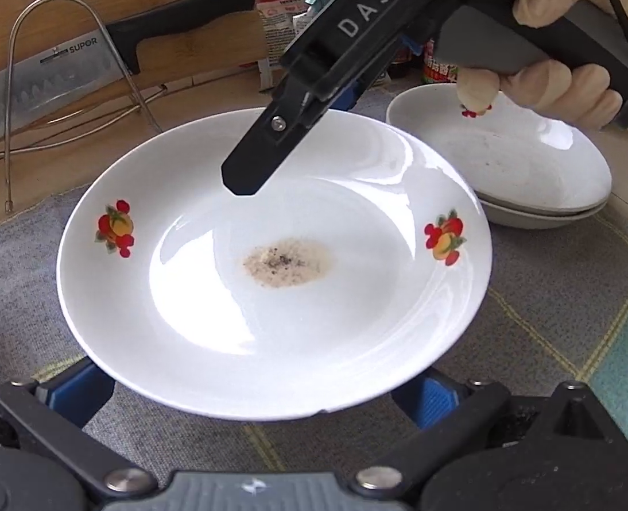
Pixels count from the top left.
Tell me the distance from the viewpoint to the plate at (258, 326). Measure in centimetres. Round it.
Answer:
16
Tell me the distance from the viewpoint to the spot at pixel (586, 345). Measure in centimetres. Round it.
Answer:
20
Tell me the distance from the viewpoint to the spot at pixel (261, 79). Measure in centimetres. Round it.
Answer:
41
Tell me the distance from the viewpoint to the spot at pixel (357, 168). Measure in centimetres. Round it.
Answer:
21
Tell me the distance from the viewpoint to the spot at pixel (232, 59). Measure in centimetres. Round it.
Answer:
34
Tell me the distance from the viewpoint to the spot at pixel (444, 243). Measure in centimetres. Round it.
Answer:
17
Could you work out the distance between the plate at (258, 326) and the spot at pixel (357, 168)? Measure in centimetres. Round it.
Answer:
10
